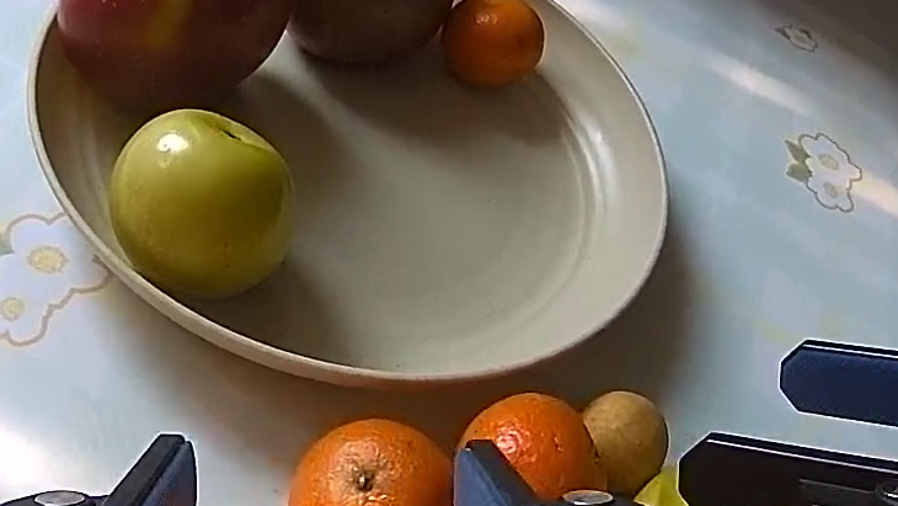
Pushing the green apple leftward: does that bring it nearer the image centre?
no
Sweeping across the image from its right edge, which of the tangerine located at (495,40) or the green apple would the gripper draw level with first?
the tangerine
